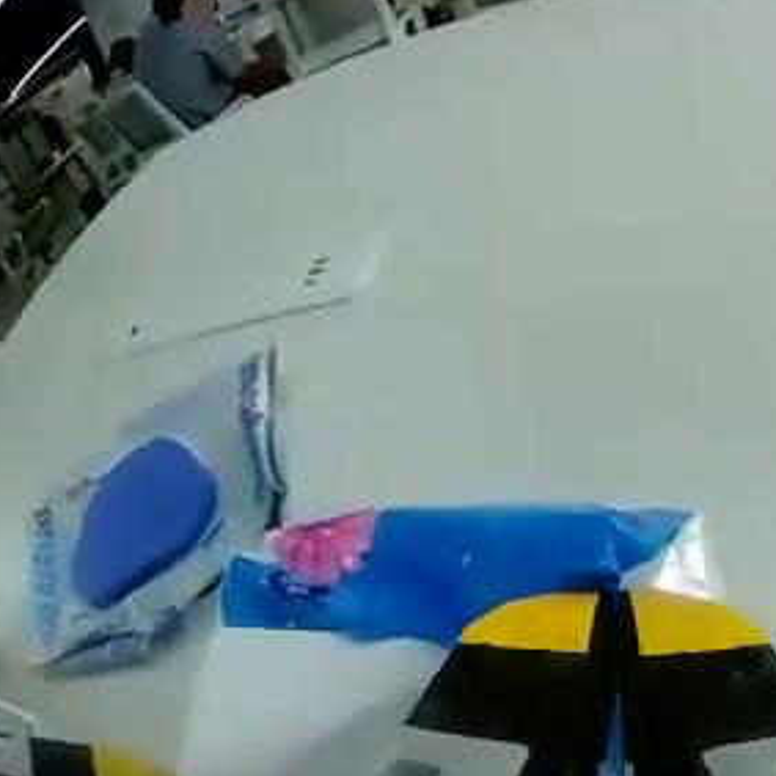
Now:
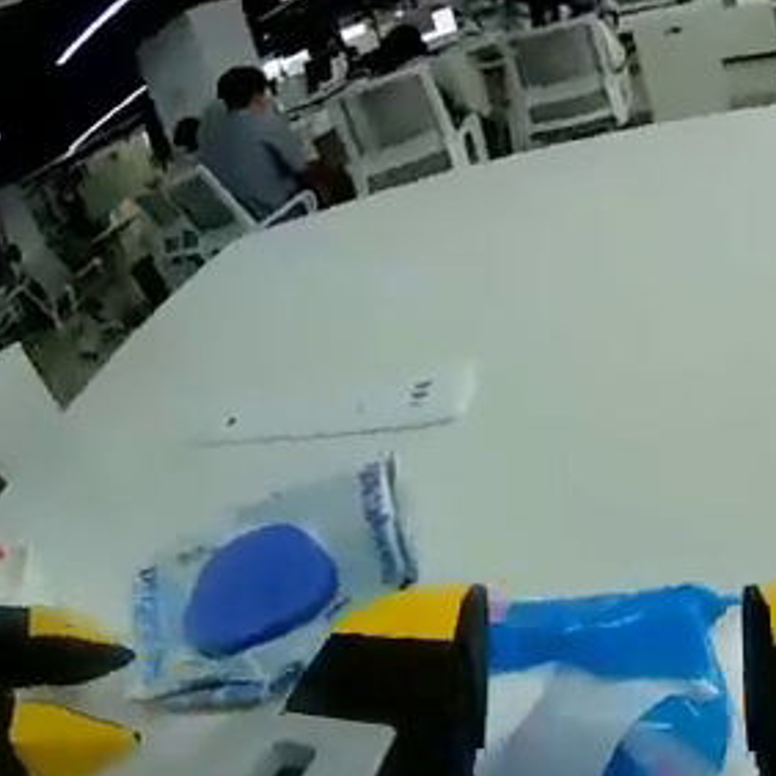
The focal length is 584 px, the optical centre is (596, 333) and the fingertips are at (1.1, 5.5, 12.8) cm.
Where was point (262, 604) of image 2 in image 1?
[143, 538]
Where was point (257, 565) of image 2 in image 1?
[138, 492]
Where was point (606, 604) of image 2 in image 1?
[491, 514]
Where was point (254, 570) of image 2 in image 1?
[136, 499]
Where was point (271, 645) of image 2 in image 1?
[149, 586]
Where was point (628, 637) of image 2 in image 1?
[521, 565]
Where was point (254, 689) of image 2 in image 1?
[136, 642]
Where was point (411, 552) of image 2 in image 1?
[280, 455]
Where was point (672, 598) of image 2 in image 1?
[574, 524]
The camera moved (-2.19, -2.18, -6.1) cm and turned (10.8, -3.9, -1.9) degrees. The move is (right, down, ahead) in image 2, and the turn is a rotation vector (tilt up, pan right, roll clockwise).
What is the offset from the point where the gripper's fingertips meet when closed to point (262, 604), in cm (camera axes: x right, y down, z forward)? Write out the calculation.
Same point in image 1: (143, 538)
Lens distortion: too large to triangulate
Depth ≈ 24.6 cm
Right of the camera ≈ -17.6 cm
Down from the camera ≈ 14.3 cm
From the fingertips = (right, down, depth) - fingertips = (-17.6, 14.3, 24.6) - (1.1, 5.5, 12.8) = (-18.7, 8.8, 11.8) cm
Between the fingers? no
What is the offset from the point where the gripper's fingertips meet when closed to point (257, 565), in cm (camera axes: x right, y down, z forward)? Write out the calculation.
Same point in image 1: (138, 492)
Lens distortion: too large to triangulate
Depth ≈ 26.9 cm
Right of the camera ≈ -19.1 cm
Down from the camera ≈ 13.1 cm
From the fingertips = (right, down, depth) - fingertips = (-19.1, 13.1, 26.9) - (1.1, 5.5, 12.8) = (-20.2, 7.6, 14.1) cm
Between the fingers? no
